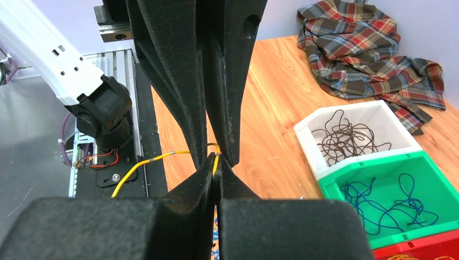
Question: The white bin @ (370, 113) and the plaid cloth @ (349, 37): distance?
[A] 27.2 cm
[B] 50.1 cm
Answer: A

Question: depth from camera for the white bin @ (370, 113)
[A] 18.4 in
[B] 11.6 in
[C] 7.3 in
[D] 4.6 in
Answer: A

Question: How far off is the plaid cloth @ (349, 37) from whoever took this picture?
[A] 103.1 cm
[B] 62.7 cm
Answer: B

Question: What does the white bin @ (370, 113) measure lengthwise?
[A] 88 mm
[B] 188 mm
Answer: B

